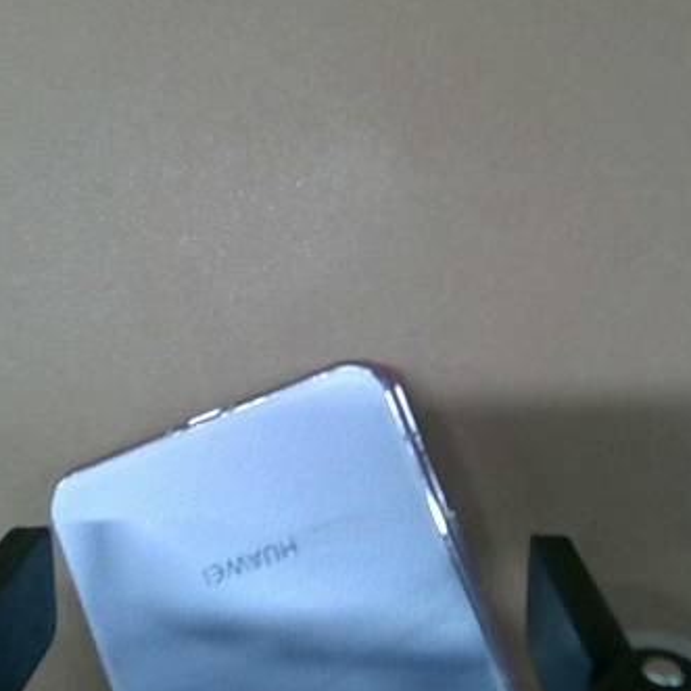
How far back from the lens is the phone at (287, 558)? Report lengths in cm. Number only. 15
